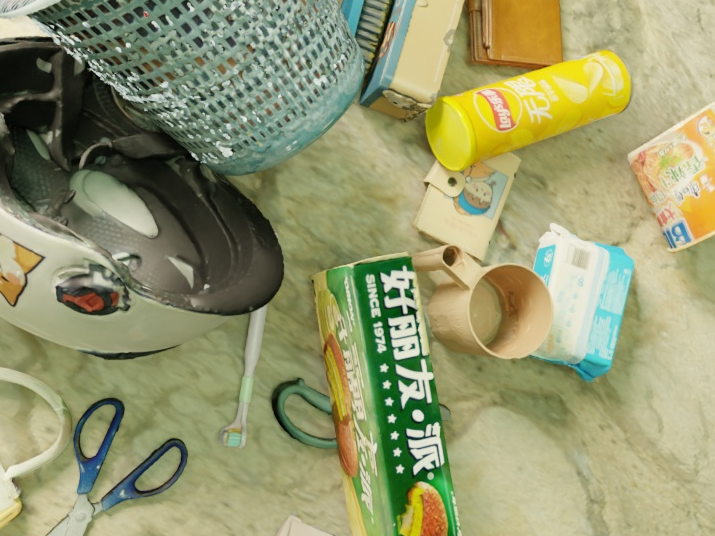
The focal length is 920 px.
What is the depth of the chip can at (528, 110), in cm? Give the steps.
Edges: (427, 141), (627, 68)
Physical span across the line of sight ≈ 20.8 cm
Span in pixels = √((627 − 427)² + (141 − 68)²) = 213 px
Depth = focal length × physical span ÷ span in pixels = 920 × 20.8 ÷ 213 = 89.8 cm
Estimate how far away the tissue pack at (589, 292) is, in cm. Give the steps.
Edges: (586, 240), (586, 380)
Physical span across the line of sight ≈ 13.8 cm
Span in pixels = 380 − 240 = 140 px
Depth = focal length × physical span ÷ span in pixels = 920 × 13.8 ÷ 140 = 90.7 cm
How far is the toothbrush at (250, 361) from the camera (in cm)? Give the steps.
Edges: (253, 310), (231, 447)
Physical span across the line of sight ≈ 12.2 cm
Span in pixels = √((253 − 231)² + (447 − 310)²) = 139 px
Depth = focal length × physical span ÷ span in pixels = 920 × 12.2 ÷ 139 = 80.7 cm
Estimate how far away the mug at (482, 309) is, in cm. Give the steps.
Edges: (412, 264), (552, 305)
Physical span across the line of sight ≈ 13.4 cm
Span in pixels = √((552 − 412)² + (305 − 264)²) = 146 px
Depth = focal length × physical span ÷ span in pixels = 920 × 13.4 ÷ 146 = 84.4 cm
